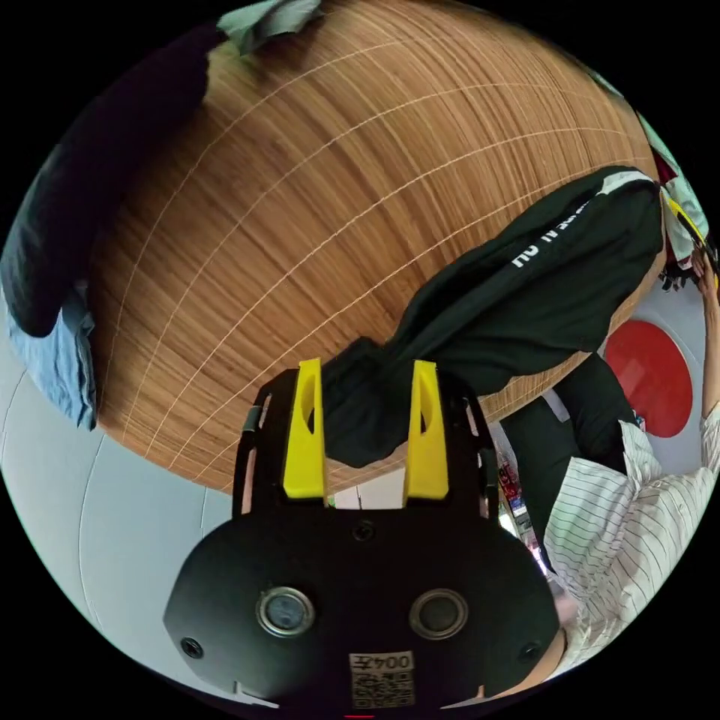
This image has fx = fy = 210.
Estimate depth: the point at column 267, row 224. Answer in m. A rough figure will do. Close to 0.10 meters.
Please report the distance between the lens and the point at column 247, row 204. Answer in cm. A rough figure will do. 9 centimeters or so.
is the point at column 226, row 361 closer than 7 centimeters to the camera No
